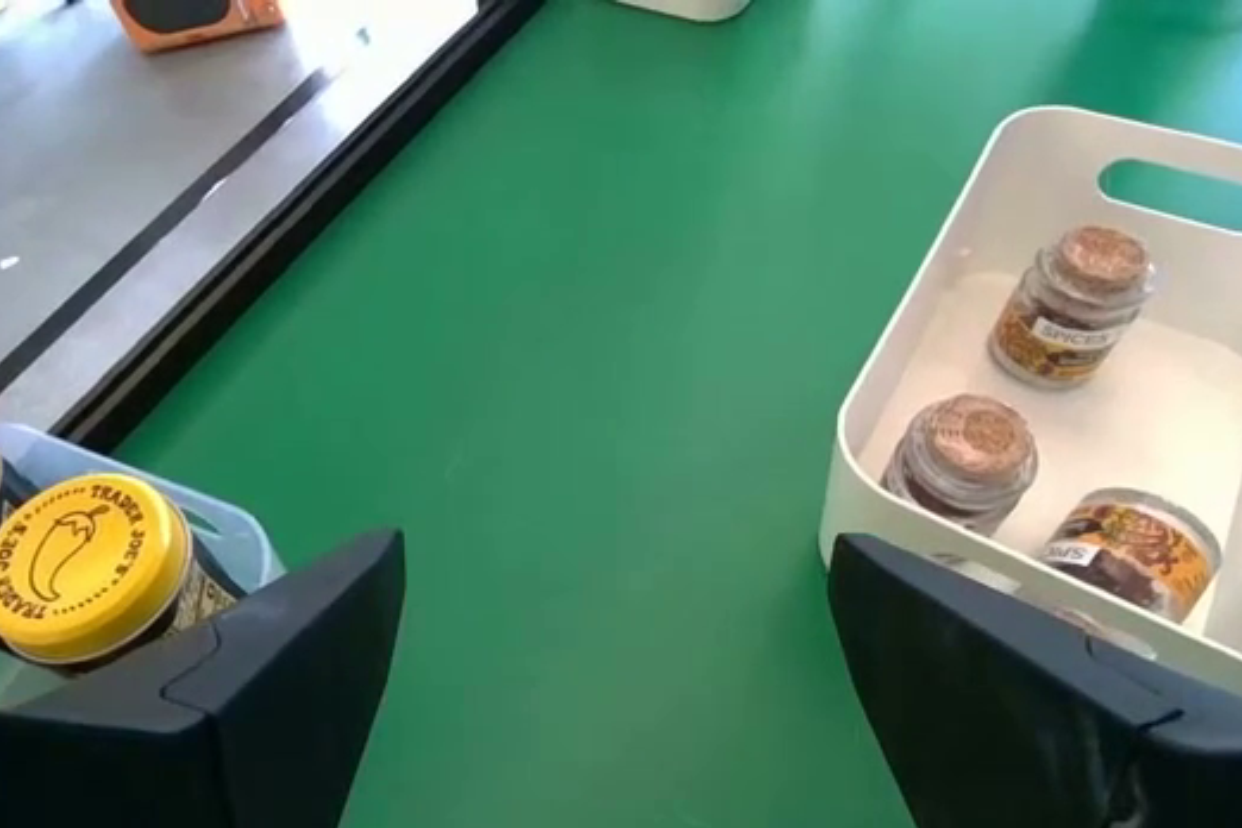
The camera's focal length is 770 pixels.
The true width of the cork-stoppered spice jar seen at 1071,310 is 1.6 in.
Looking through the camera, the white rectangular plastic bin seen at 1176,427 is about 11.8 in away.
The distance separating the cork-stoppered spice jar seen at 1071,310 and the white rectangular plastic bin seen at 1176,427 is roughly 2.8 in.
